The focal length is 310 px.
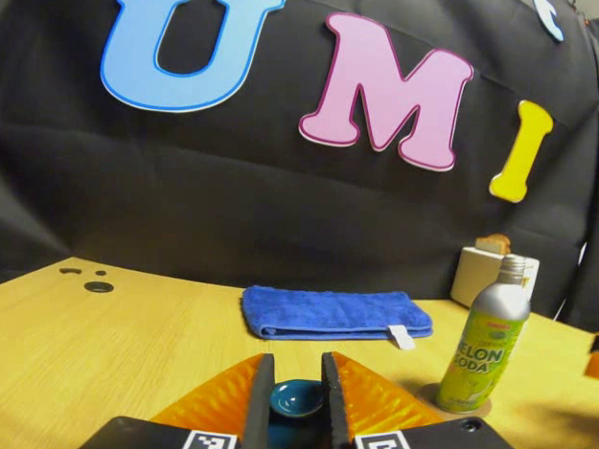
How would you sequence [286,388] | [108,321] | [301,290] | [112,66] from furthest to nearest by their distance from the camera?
[301,290] > [112,66] > [108,321] > [286,388]

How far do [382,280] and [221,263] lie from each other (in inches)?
14.73

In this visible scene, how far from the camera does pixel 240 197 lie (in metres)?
0.60

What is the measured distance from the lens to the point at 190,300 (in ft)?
1.73

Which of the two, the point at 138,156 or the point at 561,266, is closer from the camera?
the point at 138,156

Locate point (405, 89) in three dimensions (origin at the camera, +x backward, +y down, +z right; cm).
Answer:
(-59.3, -33.7, 23.3)

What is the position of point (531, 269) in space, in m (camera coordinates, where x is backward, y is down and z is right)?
(-0.578, 0.126, 0.550)

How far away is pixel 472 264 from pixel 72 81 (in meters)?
1.05

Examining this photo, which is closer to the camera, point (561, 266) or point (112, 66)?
point (112, 66)

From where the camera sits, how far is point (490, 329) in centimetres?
21.6

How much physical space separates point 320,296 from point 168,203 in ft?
1.20

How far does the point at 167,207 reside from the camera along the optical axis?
580 millimetres

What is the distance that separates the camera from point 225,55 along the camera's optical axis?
1.659 feet

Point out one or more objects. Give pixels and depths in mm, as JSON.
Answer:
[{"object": "teacup lid", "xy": [296, 398], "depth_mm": 107}, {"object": "folded blue towel", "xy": [334, 314], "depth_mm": 490}]

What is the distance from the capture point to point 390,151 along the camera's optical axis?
2.066 ft

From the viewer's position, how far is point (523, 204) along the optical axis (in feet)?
2.34

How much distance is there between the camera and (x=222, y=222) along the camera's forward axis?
1.994 feet

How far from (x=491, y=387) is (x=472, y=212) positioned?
0.60m
